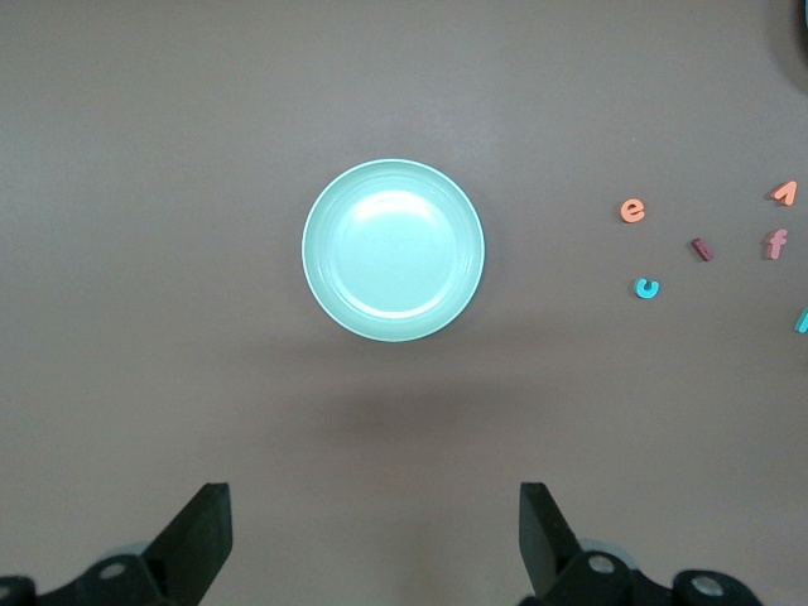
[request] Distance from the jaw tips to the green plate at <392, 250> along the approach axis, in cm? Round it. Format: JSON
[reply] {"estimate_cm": 39}
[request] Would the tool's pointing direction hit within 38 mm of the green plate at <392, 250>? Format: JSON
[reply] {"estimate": false}
